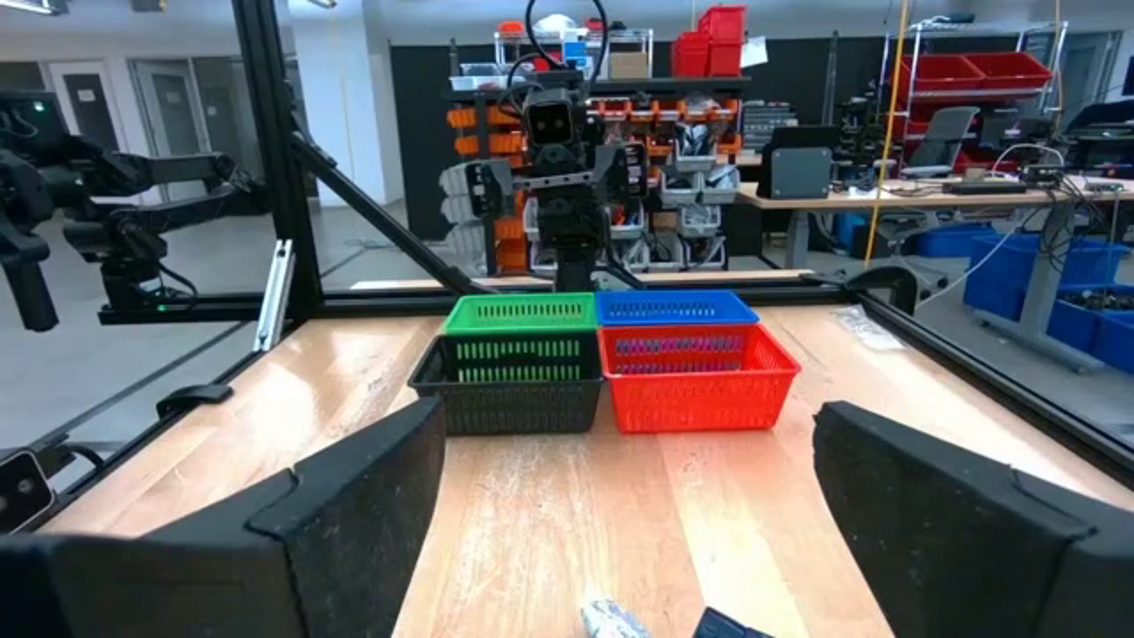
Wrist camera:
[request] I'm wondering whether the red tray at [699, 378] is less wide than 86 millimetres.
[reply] no
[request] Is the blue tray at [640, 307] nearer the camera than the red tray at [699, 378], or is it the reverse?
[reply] the red tray
